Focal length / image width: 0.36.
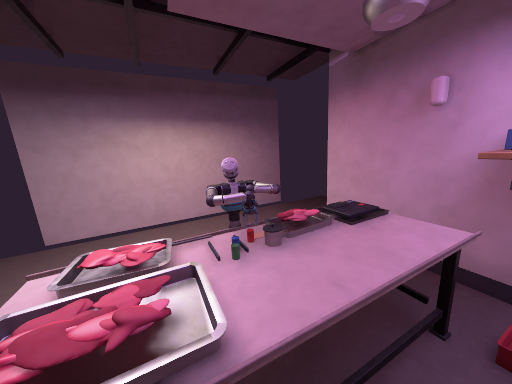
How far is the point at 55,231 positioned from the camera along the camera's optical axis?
3737mm

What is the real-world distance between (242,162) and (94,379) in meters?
4.795

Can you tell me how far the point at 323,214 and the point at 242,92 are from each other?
4199 millimetres

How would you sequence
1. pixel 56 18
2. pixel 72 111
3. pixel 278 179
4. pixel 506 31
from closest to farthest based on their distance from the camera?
pixel 506 31, pixel 56 18, pixel 72 111, pixel 278 179

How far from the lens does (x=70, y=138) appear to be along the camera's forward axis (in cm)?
362.8

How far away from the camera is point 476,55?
1.802 meters

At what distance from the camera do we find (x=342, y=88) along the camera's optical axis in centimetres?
305.4

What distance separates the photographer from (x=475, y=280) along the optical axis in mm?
2021

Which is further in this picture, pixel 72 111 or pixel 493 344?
pixel 72 111

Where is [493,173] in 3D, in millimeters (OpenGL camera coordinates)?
(2147, 167, -1812)

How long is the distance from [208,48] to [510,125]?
354.1 centimetres

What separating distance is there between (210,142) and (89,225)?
2981 mm

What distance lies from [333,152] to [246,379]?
3114mm

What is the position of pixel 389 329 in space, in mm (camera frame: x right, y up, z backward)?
(1103, -1136, -1656)

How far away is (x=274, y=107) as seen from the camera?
17.657 feet

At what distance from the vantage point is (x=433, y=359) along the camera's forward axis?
1.410 m

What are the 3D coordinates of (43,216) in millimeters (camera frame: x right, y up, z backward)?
(-3846, -443, -3628)

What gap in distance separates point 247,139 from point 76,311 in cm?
480.9

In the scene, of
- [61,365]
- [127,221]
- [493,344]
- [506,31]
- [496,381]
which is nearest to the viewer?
[61,365]

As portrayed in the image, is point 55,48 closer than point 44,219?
Yes

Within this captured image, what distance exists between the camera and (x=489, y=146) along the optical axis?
1.810m

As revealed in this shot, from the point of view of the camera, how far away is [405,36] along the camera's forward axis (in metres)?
2.253

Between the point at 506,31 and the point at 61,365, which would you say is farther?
the point at 506,31
